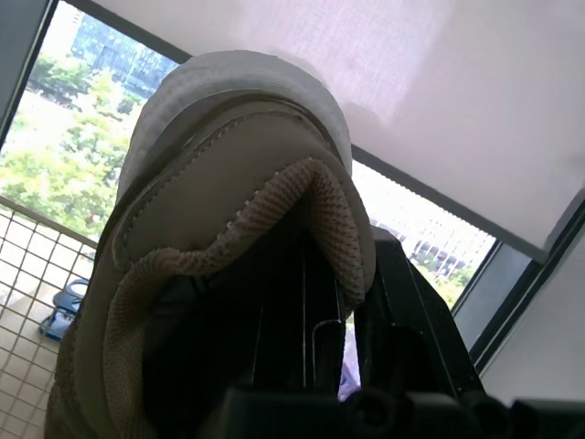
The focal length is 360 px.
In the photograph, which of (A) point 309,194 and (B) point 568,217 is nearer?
(A) point 309,194

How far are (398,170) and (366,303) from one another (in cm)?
88.1

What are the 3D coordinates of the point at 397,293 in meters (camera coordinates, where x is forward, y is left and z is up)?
(0.064, -0.019, -0.014)

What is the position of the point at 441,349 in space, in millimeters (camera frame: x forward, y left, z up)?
(60, -26, -22)

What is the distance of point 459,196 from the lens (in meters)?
0.90

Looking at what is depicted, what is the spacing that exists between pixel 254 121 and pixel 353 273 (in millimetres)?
35

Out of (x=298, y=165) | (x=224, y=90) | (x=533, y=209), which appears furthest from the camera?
(x=533, y=209)

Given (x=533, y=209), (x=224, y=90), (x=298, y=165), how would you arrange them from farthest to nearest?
1. (x=533, y=209)
2. (x=224, y=90)
3. (x=298, y=165)

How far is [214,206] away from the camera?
0.06m

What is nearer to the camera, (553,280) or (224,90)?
(224,90)

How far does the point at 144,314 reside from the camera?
0.06m

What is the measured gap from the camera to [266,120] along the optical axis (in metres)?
0.07

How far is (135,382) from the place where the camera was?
0.07 m

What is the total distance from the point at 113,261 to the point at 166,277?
0.036 ft

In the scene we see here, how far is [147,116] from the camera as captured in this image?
0.11 metres

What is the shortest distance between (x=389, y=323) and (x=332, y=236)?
1.8 cm

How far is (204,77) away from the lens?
103 millimetres

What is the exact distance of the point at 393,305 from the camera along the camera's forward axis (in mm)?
62

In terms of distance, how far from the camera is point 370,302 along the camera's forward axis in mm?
66

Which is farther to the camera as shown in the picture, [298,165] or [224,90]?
[224,90]

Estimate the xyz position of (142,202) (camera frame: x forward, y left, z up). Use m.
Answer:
(0.067, 0.028, 0.003)

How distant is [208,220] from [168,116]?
5.3 centimetres

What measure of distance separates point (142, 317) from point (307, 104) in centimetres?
6.5
